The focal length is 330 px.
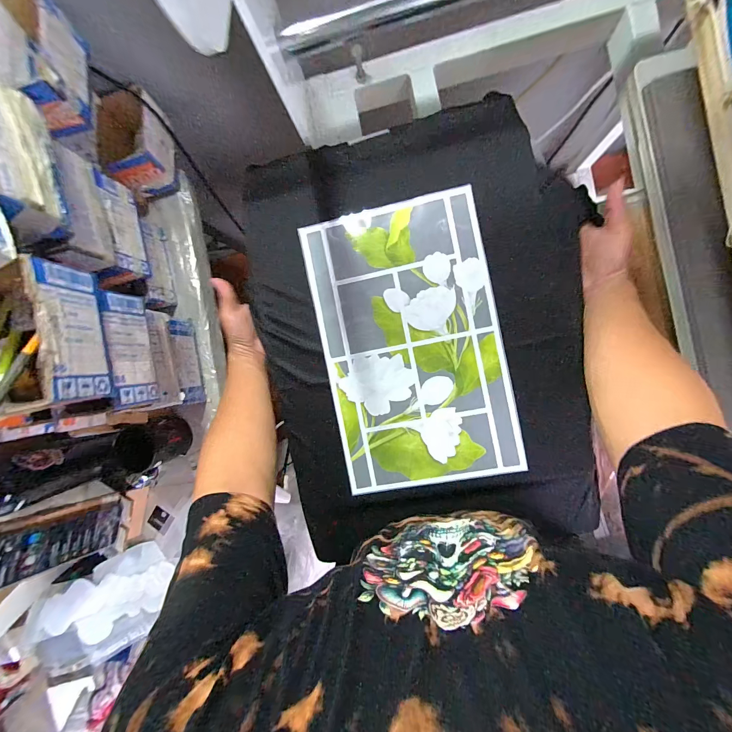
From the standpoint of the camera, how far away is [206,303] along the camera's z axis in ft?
2.130

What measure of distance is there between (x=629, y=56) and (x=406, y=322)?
594mm

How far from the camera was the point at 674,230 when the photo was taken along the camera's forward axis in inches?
16.90

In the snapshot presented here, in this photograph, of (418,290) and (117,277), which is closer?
(418,290)

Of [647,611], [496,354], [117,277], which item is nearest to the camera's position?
[647,611]

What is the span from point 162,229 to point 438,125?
1.758 ft

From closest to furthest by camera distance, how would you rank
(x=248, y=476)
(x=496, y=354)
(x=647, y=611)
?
(x=647, y=611), (x=248, y=476), (x=496, y=354)

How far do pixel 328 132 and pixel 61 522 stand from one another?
797 mm

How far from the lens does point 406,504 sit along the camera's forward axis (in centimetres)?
51.1

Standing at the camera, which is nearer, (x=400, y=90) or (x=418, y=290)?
(x=418, y=290)

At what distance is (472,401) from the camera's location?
1.469 feet

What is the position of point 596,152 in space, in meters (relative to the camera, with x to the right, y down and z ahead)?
(0.699, -0.649, 1.011)

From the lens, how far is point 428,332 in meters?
0.453

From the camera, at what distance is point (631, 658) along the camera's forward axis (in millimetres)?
172

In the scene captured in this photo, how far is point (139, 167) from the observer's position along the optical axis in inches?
23.21

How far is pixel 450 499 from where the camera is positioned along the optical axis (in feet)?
1.653

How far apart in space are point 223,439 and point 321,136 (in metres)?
0.544

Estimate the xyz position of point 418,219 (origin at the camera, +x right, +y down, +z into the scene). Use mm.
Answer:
(71, -199, 453)

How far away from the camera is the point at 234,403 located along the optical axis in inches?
17.78

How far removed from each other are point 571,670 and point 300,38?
0.680m

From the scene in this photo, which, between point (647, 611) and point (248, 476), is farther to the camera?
point (248, 476)

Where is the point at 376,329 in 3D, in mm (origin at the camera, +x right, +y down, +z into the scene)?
(15, -51, 465)

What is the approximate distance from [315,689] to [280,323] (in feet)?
1.287
